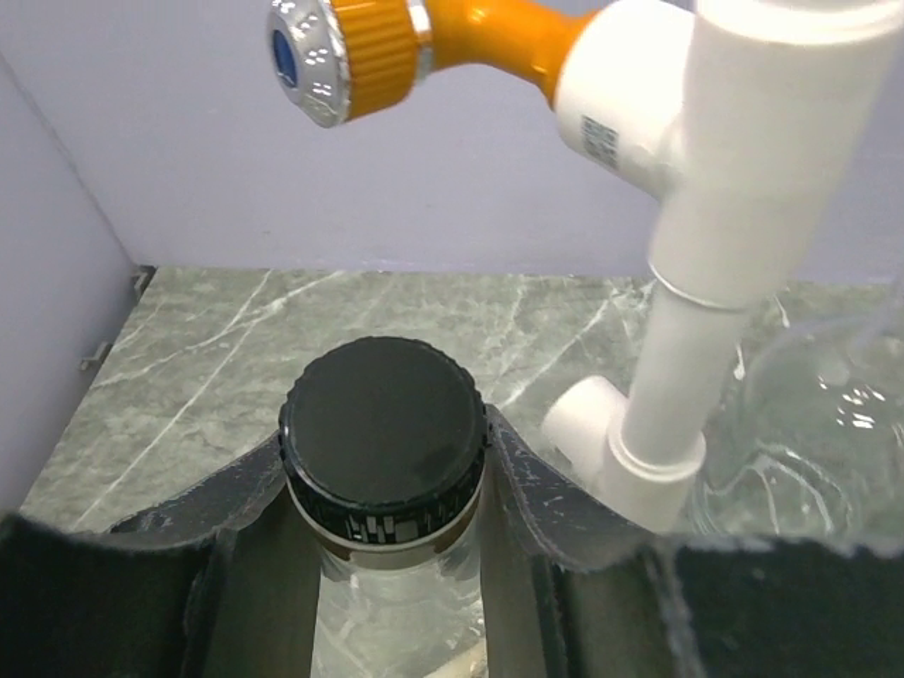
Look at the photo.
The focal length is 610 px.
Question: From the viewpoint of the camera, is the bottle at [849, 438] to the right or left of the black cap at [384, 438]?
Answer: right

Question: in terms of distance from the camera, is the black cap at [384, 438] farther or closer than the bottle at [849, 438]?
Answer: closer

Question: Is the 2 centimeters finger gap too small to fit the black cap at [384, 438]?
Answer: Yes

